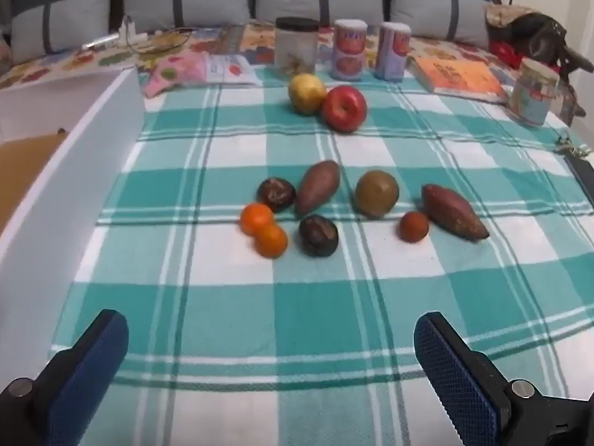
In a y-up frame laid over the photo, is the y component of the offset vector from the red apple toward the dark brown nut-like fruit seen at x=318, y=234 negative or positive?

negative

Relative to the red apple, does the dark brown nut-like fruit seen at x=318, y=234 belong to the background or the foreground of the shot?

the foreground

